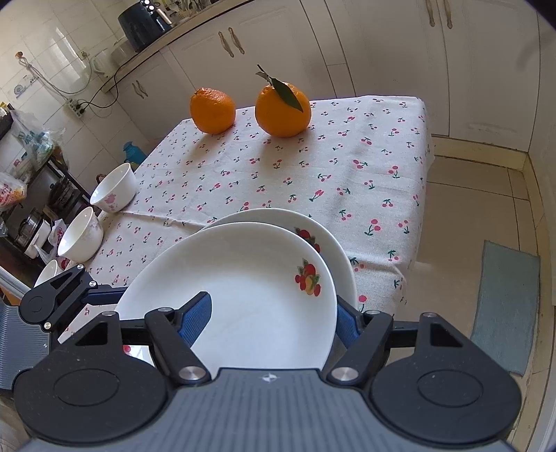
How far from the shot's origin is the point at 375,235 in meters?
0.212

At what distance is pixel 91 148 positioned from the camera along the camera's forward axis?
58.66 inches

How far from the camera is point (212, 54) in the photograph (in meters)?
0.963

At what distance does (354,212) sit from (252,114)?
0.320 m

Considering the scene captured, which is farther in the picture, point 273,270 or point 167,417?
point 273,270

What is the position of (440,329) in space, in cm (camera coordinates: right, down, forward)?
(6.0, 3.2, 7.2)

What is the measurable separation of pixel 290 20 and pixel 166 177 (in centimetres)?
78.2

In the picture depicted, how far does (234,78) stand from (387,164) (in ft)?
3.554

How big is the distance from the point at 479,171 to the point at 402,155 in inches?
34.36

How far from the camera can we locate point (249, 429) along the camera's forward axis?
0.039 m

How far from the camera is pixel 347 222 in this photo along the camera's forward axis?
23.2 centimetres

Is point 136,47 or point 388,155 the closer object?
point 388,155

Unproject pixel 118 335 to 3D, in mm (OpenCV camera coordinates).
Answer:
(-50, 32, 71)

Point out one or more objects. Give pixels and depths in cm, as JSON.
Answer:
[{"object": "matt woven cotton tablecloth", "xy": [312, 173], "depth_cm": 29.0}]

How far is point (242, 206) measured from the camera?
302 mm

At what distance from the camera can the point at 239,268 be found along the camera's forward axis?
0.182 m

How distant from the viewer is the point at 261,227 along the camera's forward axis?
0.571 ft

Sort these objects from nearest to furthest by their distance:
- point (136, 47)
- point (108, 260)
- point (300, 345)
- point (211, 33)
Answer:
point (300, 345), point (108, 260), point (211, 33), point (136, 47)
